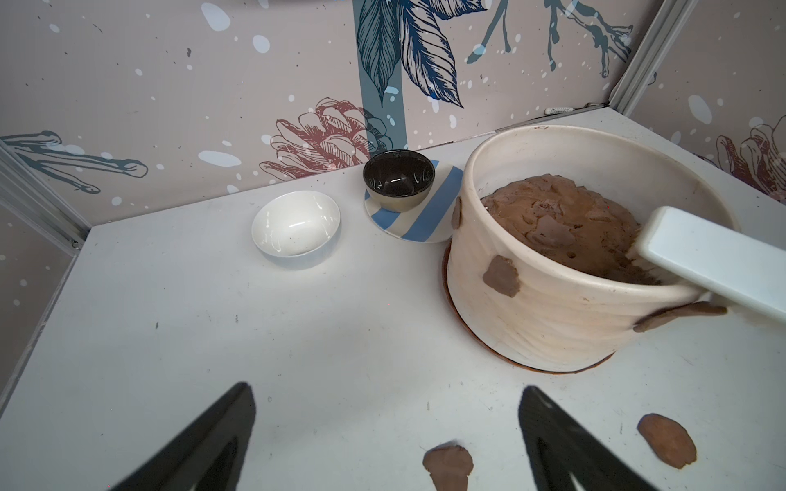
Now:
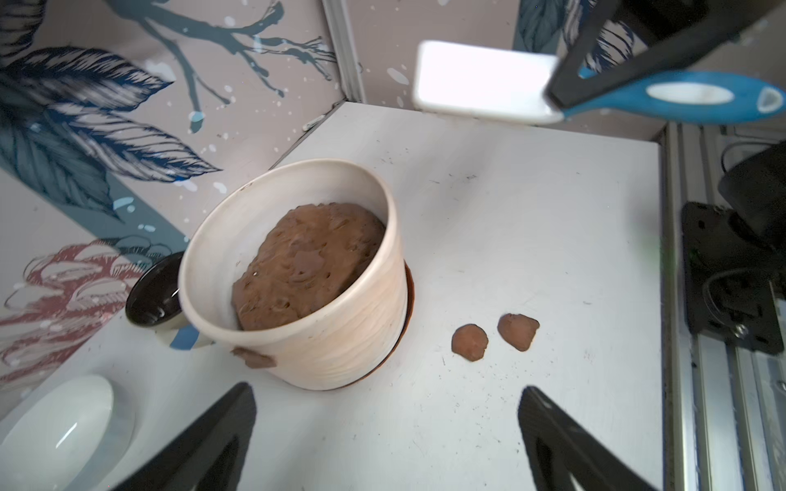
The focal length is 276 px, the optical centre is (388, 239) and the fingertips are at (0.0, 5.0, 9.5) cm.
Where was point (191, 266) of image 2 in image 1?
[474, 165]
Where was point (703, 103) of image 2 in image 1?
out of view
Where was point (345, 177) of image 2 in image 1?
[647, 177]
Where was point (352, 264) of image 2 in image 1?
[604, 263]
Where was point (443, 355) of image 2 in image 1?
[623, 423]
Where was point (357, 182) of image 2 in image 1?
[660, 189]
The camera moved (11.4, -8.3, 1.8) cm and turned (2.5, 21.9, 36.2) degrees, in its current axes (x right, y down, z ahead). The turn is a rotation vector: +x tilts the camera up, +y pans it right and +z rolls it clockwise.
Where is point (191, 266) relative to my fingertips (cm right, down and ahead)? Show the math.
Match in image 1: (474, 165)
Lens distortion: small
Corrected for the turn = (474, 165) rotated by (-2.5, -21.9, -36.2) degrees = (317, 175)
Disparity in x = 317 − 191 = 126 px
Pixels from centre = 317 − 388 = -71 px
Depth = (focal length × move right − pixels from centre × move ahead) / disparity = (276 × 11.4 − (-71) × 1.8) / 126 = (3146.4 − (-127.8)) / 126 = 3274.2 / 126 = 26.0 cm
Right of the camera ≈ -18.5 cm
Down from the camera ≈ 2.4 cm
Offset = (right, down, depth) − fingertips = (-18.5, 2.4, 26.0) − (0.0, 5.0, 9.5) = (-18.5, -2.6, 16.5) cm
Would closing now pinch that exact spot? no
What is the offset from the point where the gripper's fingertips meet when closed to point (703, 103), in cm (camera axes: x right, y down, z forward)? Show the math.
Match in image 1: out of view, so can't triangulate
Depth by eye ≈ 13.2 cm
Right of the camera ≈ 15.1 cm
Down from the camera ≈ -6.1 cm
Offset = (right, down, depth) − fingertips = (15.1, -6.1, 13.2) − (0.0, 5.0, 9.5) = (15.1, -11.1, 3.7) cm
Would closing now pinch that exact spot? no
